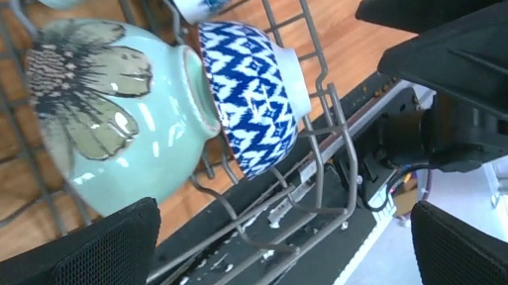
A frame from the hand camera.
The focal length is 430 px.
- Say how far the tool tip is from the dish rack @ column 289, row 205. [cm]
= 26.2
- Checking alignment with the blue zigzag bowl @ column 254, row 72: does the arm go left or right?
= left
- Which way should the end effector shift to line up with the flowered celadon bowl @ column 120, row 96, left or right?
= left
- how far forward along the gripper's pointing direction is the blue zigzag bowl @ column 254, row 72 relative to the finger tips
[cm]
= 12.2
- depth from camera for the flowered celadon bowl @ column 120, row 96
[cm]
= 19.8
